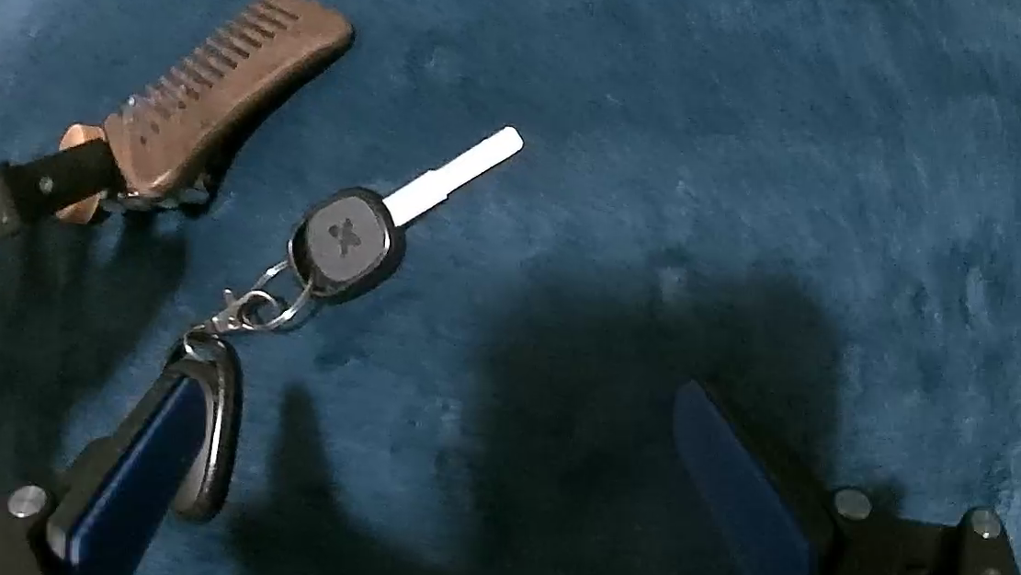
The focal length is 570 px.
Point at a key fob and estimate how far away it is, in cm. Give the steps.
Location: (346, 247)
Endpoints: (297, 275), (390, 217)
Span in pixels = √((390 - 297)² + (275 - 217)²) = 110 px
Actual span ≈ 3.1 cm
Distance = focal length · actual span / span in pixels = 570 · 3.1 / 110 = 16.1 cm
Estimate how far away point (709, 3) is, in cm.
14.4
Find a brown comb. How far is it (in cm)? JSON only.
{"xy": [167, 131], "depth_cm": 17.4}
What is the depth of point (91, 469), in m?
0.074
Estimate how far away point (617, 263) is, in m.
0.132
